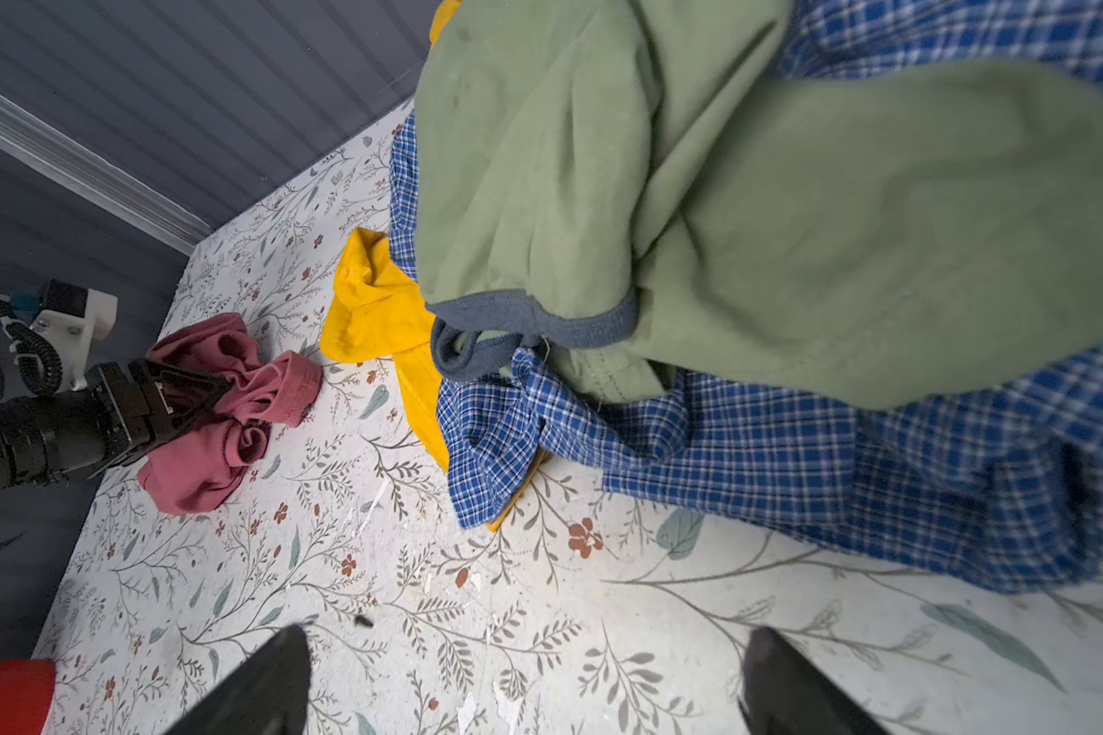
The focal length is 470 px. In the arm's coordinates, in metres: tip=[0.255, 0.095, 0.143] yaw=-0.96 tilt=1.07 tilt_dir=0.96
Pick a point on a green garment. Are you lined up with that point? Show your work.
Green garment: pixel (884, 241)
Where the gripper would land if it went straight down: (697, 654)
Error right in the picture: about 0.086 m
Error up in the picture: about 0.079 m
Picture right, in the arm's axes = (cos(yaw), sin(yaw)) = (cos(-0.96), sin(-0.96)) = (0.574, -0.819)
Picture up, in the arm's axes = (-sin(yaw), cos(yaw)) = (0.819, 0.574)
Move = error right * picture right + error up * picture up = 0.086 * (0.574, -0.819) + 0.079 * (0.819, 0.574) = (0.114, -0.025) m
Goal = tip + move = (0.255, 0.095) + (0.114, -0.025) = (0.369, 0.070) m
Distance to move = sqrt(0.114^2 + (-0.025)^2) = 0.117 m
Lined up (within 0.02 m)? 0.117 >= 0.02, so no
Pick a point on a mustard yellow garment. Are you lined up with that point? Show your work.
Mustard yellow garment: pixel (377, 322)
Where the gripper would land if it went straight down: (697, 654)
Error right in the picture: about -0.207 m
Error up in the picture: about 0.223 m
Picture right, in the arm's axes = (cos(yaw), sin(yaw)) = (cos(-0.96), sin(-0.96)) = (0.574, -0.819)
Picture up, in the arm's axes = (-sin(yaw), cos(yaw)) = (0.819, 0.574)
Move = error right * picture right + error up * picture up = -0.207 * (0.574, -0.819) + 0.223 * (0.819, 0.574) = (0.064, 0.298) m
Goal = tip + move = (0.255, 0.095) + (0.064, 0.298) = (0.319, 0.393) m
Distance to move = sqrt(0.064^2 + 0.298^2) = 0.305 m
Lined up (within 0.02 m)? 0.305 >= 0.02, so no
